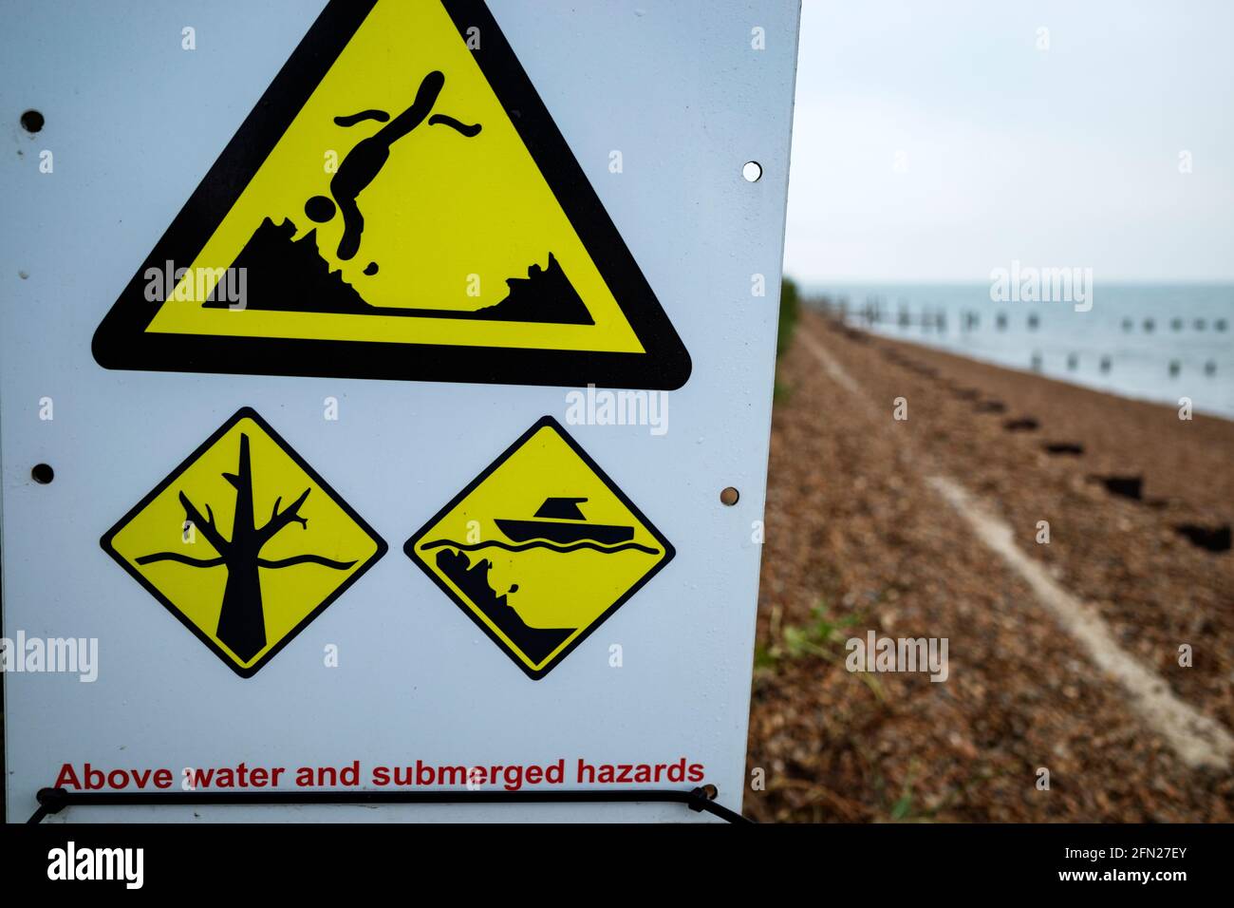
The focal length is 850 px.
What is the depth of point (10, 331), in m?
0.630
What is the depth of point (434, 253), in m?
0.631
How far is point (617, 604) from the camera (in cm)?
67.3
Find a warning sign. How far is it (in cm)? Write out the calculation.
Position in the image: (245, 543)
Edges: (114, 526), (381, 556)
Apparent size = √((381 - 114)² + (556 - 526)²) = 269 px
True size ≈ 20.5 cm
Distance from the camera = focal length · true size / apparent size = 850 · 20.5 / 269 = 64.8 cm
